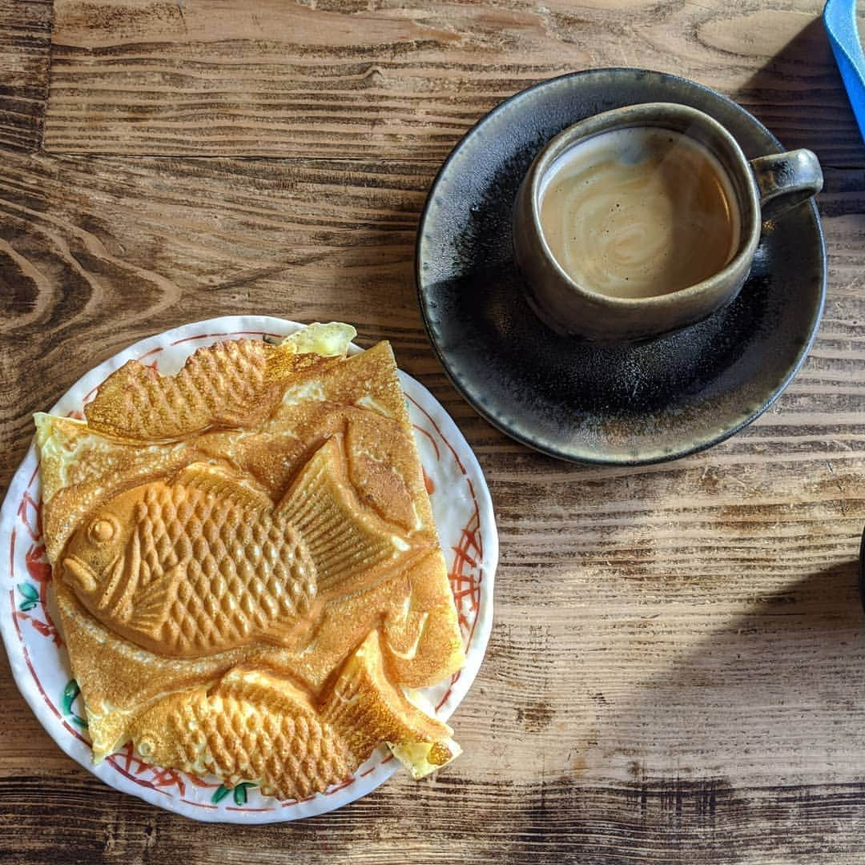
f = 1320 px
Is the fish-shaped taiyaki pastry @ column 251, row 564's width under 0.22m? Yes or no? yes
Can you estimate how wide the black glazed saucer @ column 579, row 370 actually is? Something like 0.150m.
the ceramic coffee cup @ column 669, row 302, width Best guess: 0.079m.
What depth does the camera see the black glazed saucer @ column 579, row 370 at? Roughly 0.495m.
